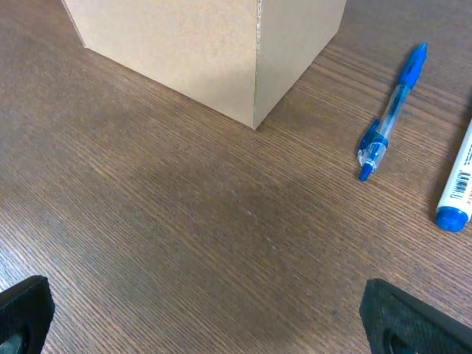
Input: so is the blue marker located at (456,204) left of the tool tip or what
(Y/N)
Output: N
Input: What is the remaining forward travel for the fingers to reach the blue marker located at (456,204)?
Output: 0.08 m
